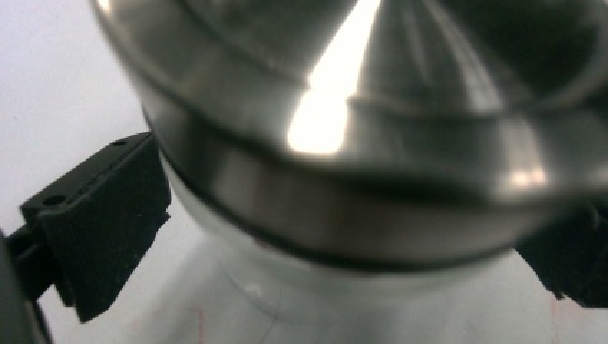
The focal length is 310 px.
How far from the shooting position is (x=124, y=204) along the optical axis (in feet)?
0.211

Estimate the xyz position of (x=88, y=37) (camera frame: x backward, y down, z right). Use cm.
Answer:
(-17.4, -7.6, -12.2)

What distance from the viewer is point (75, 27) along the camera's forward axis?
0.581 ft

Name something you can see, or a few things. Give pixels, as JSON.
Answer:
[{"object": "lid", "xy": [373, 129]}]

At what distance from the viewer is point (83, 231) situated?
5.5 centimetres

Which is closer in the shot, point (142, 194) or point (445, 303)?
point (142, 194)

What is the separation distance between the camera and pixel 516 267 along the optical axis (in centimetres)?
12.9

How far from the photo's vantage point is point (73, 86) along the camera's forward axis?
0.156 m

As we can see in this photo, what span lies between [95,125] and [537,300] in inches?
8.12

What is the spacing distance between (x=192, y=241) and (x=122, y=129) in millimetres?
67

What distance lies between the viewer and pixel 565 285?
0.063m

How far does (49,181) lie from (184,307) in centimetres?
8.0

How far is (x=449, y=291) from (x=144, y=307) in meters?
0.115

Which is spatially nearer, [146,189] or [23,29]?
[146,189]

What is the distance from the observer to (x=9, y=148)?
136 mm

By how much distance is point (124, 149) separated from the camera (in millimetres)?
68

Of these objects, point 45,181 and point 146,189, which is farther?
point 45,181

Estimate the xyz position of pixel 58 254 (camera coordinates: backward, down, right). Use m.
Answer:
(-0.052, 0.014, -0.042)
